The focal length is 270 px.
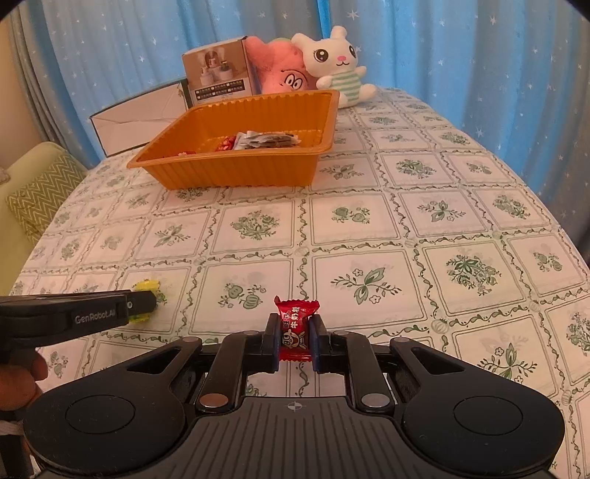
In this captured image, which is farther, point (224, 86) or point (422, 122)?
point (224, 86)

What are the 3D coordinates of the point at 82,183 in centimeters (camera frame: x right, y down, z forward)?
(-49.0, -16.4, 48.2)

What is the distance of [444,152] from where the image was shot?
1.133 ft

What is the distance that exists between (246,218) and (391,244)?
0.154 m

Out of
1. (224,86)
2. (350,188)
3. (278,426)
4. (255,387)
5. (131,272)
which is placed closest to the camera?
(278,426)

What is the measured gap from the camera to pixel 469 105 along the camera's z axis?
62.4cm

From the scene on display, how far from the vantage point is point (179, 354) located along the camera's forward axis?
0.248 ft

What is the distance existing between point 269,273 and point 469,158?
33.6 centimetres

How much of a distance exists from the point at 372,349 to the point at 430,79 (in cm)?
85.2

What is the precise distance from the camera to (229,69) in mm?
465

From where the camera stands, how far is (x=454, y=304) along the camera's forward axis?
188mm

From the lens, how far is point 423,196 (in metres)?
0.283

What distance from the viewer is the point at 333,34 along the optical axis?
44.5 cm

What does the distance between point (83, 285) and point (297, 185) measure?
29.3 centimetres

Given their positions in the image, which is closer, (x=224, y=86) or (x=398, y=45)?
(x=224, y=86)

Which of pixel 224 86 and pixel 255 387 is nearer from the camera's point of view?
pixel 255 387

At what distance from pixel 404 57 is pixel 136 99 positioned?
2.315 feet

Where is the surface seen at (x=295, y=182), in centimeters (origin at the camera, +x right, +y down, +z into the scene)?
(0.1, -8.6, 31.8)

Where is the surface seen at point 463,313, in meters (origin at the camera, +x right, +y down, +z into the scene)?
(0.131, 0.045, 0.182)

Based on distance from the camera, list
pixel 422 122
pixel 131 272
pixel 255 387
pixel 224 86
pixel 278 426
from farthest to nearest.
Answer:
pixel 224 86, pixel 422 122, pixel 131 272, pixel 255 387, pixel 278 426

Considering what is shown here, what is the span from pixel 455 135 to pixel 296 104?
10.76 inches

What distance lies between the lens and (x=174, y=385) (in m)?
0.062

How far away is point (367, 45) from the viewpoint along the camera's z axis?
0.552 metres
